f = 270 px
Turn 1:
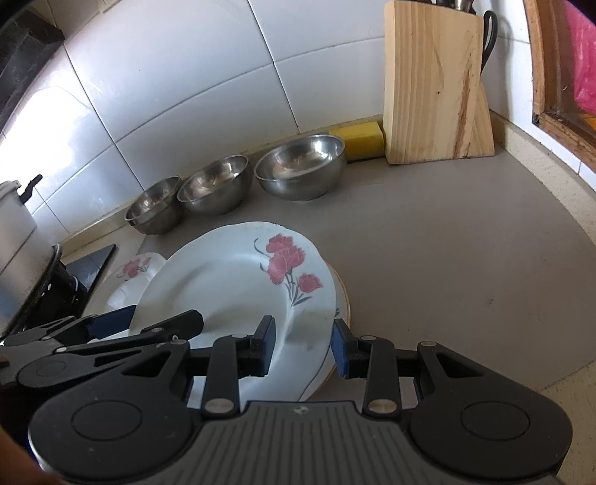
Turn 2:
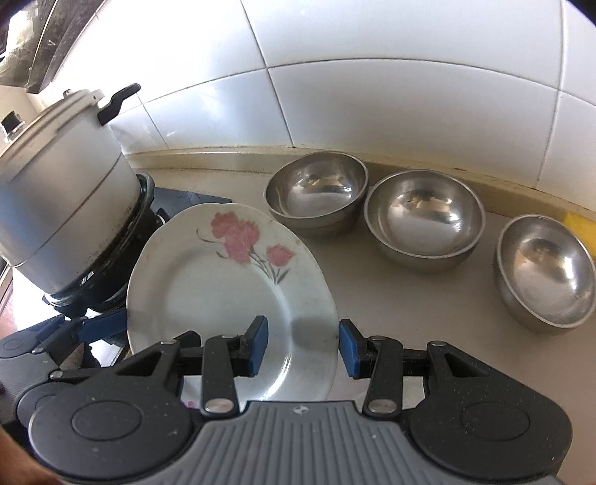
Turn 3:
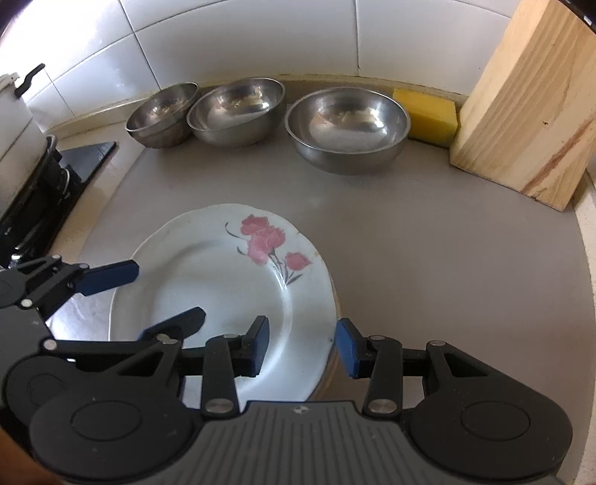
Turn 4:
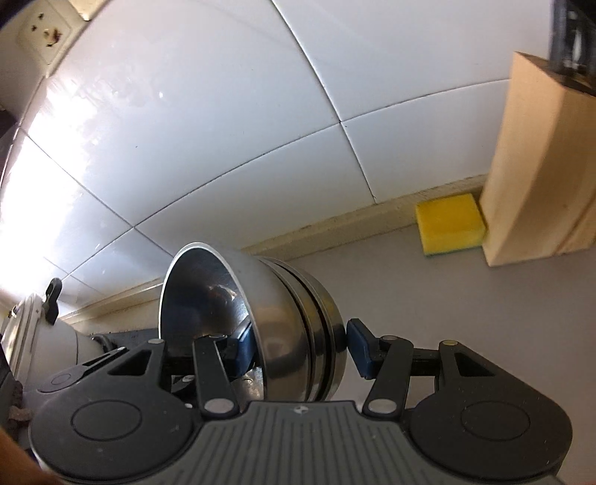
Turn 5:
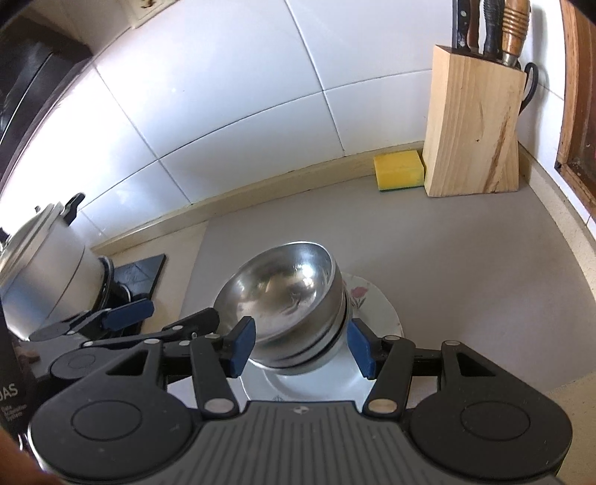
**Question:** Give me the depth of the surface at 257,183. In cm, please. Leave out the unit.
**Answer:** 46.7

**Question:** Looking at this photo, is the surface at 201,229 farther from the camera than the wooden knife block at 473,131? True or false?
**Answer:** true

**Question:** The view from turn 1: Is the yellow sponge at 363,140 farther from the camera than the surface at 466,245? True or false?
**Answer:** true

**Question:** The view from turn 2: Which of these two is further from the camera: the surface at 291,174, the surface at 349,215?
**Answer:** surface at 291,174

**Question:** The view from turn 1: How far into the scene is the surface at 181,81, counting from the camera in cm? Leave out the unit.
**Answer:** 33.5

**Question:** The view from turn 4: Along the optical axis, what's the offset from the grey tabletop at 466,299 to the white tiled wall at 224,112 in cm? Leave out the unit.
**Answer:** -5.6

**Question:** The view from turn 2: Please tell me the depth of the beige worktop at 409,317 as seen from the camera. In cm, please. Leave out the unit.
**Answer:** 23.4

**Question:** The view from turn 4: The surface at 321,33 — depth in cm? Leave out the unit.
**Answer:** 15.2

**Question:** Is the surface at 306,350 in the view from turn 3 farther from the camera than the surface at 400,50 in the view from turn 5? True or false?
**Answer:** false

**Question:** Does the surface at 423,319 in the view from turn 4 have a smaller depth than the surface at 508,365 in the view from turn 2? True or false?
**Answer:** false

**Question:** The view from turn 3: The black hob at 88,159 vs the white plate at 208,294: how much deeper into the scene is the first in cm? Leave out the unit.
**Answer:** 18.5

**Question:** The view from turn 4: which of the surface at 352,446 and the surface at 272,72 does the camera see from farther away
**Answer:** surface at 272,72

